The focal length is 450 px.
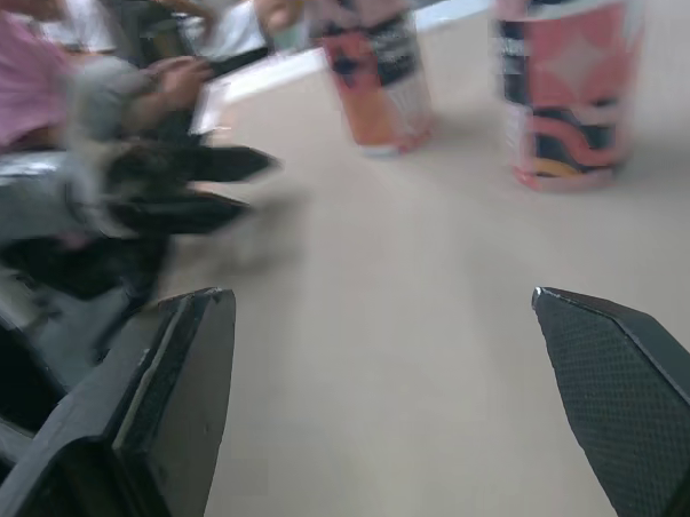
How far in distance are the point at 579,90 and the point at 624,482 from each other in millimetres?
189

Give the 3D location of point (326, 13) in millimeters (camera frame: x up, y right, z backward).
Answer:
(153, -11, -277)

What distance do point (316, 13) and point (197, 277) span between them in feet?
0.610

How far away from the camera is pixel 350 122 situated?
33.4 centimetres

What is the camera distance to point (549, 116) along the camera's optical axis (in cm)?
21.7

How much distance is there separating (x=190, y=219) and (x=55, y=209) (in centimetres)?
13.5

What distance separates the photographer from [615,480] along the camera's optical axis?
0.073 m

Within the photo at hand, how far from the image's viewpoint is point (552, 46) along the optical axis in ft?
0.645

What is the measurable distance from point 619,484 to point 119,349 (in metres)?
0.082

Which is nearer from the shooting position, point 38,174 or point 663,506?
point 663,506

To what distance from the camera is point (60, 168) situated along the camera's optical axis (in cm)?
31.4

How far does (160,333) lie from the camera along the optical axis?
2.71 inches

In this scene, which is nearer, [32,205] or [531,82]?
[531,82]

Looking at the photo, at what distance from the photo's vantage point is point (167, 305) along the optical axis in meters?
0.077

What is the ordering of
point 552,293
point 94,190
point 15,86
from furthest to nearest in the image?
point 15,86
point 94,190
point 552,293

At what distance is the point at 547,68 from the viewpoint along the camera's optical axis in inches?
8.00

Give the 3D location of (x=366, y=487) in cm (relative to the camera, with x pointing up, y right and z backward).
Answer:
(-8.0, 0.8, -15.4)

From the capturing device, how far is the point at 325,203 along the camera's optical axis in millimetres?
312

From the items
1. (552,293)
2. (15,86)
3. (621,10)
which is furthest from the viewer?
(15,86)

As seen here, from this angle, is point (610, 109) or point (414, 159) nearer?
point (610, 109)

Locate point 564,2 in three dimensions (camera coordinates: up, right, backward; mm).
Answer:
(107, 92, -185)

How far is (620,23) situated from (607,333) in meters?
0.184
